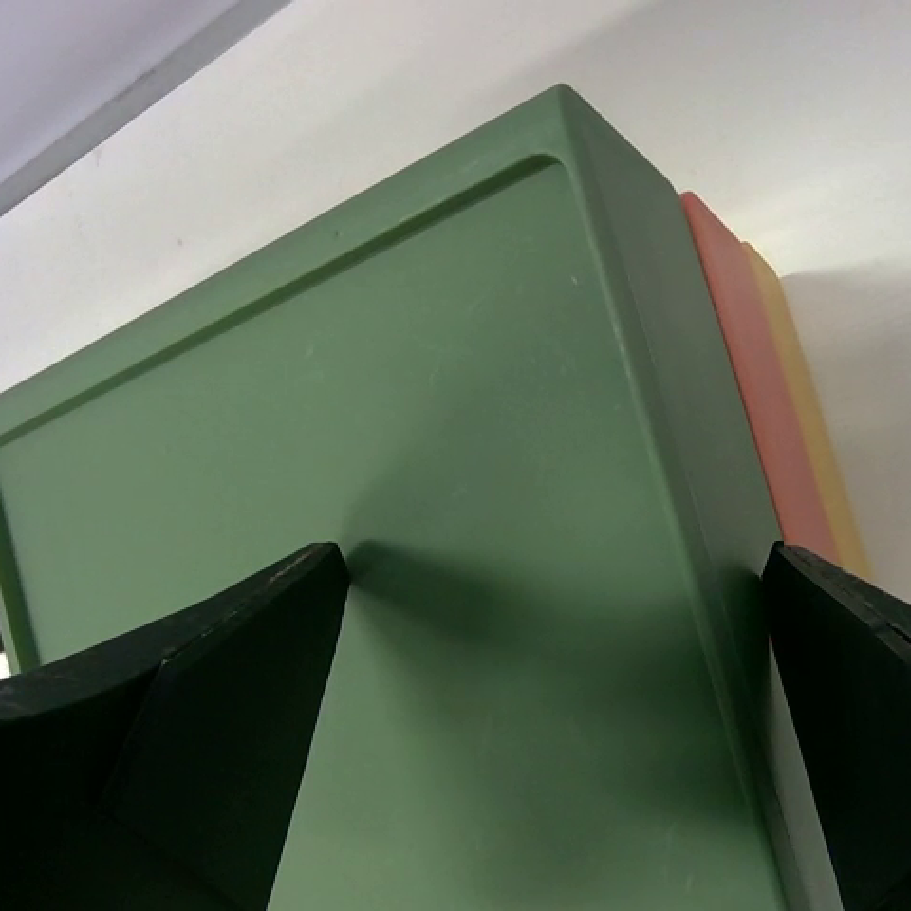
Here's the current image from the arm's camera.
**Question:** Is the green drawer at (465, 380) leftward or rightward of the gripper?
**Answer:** Left.

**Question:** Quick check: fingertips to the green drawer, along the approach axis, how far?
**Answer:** 1.7 centimetres.

